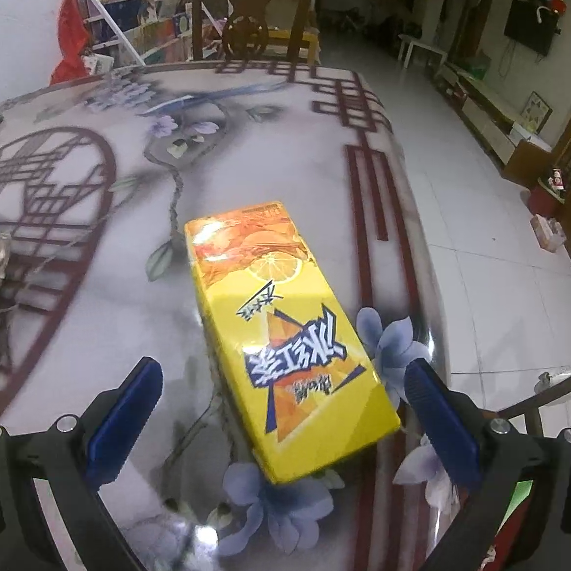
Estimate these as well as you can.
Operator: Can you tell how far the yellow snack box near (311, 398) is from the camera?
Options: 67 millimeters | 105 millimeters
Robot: 105 millimeters
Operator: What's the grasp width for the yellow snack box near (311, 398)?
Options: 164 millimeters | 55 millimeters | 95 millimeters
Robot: 55 millimeters
